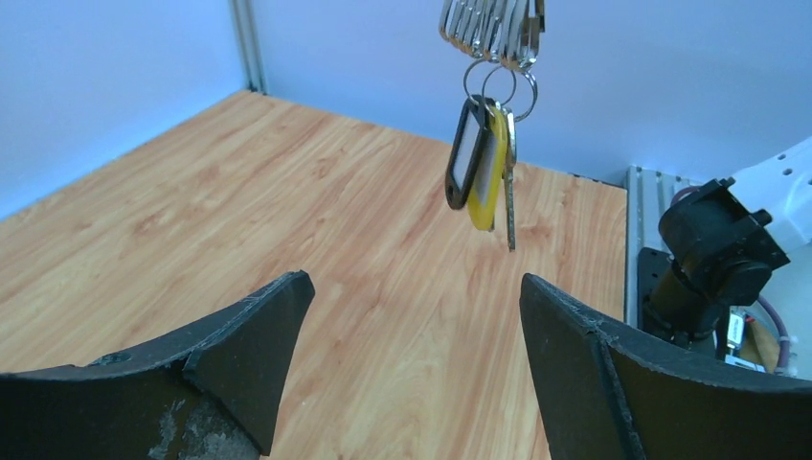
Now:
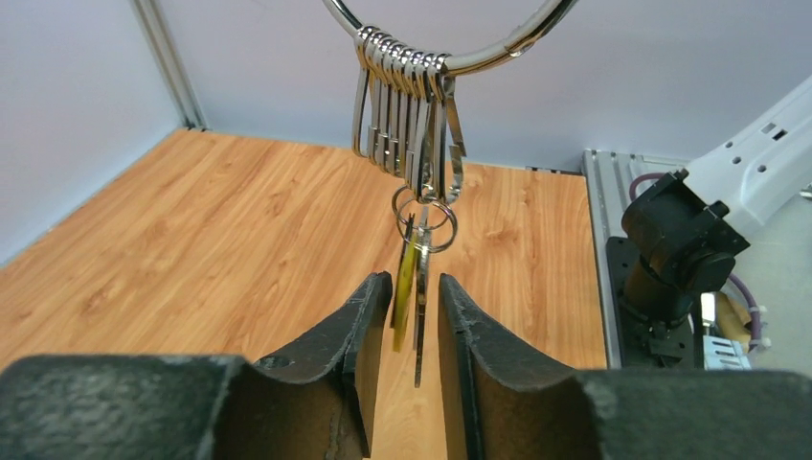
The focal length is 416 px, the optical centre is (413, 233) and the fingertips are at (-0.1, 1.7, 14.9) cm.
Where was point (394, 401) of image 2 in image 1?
[407, 358]
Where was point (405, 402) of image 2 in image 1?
[418, 361]
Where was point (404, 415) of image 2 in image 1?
[415, 373]
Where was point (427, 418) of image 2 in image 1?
[437, 379]
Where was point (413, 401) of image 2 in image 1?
[425, 361]
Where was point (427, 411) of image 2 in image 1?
[437, 373]
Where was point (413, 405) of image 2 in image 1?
[425, 366]
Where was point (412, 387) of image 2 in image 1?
[427, 350]
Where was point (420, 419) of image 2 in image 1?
[430, 379]
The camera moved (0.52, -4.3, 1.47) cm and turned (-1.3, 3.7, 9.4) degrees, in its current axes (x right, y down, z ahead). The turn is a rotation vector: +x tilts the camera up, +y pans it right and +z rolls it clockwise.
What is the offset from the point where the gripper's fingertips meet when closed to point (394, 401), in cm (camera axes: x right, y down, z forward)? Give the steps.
Same point in image 1: (407, 358)
Lens distortion: small
Corrected for the turn = (407, 358) rotated by (1.3, -3.7, -9.4) degrees = (400, 349)
Shift in y = 349 − 401 = -52 px
Pixels from centre = 349 − 233 = 116 px
Depth = (focal length × move down − pixels from centre × move ahead) / shift = (416 × (-4.3) − 116 × 1.47) / (-52) = (-1788.8 − 170.52) / (-52) = -1959.32 / (-52) = 37.7 cm
Right of the camera = (x − centre x) × depth / focal length = (394 − 413) × 37.7 / 416 = -1.7 cm
Down from the camera = (y − centre y) × depth / focal length = (401 − 233) × 37.7 / 416 = 15.2 cm
Offset = (right, down, depth) − fingertips = (-1.7, 15.2, 37.7) − (-0.1, 1.7, 14.9) = (-1.6, 13.5, 22.8) cm
Would closing now pinch that exact spot? no
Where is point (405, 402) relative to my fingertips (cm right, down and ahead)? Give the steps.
Same point in image 1: (418, 361)
Lens distortion: small
Corrected for the turn = (418, 361) rotated by (1.3, -3.7, -9.4) degrees = (411, 350)
Shift in y = 350 − 402 = -52 px
Pixels from centre = 350 − 233 = 117 px
Depth = (focal length × move down − pixels from centre × move ahead) / shift = (416 × (-4.3) − 117 × 1.47) / (-52) = (-1788.8 − 171.99) / (-52) = -1960.79 / (-52) = 37.7 cm
Right of the camera = (x − centre x) × depth / focal length = (405 − 413) × 37.7 / 416 = -0.7 cm
Down from the camera = (y − centre y) × depth / focal length = (402 − 233) × 37.7 / 416 = 15.3 cm
Offset = (right, down, depth) − fingertips = (-0.7, 15.3, 37.7) − (-0.1, 1.7, 14.9) = (-0.6, 13.6, 22.8) cm
Would closing now pinch that exact spot? no
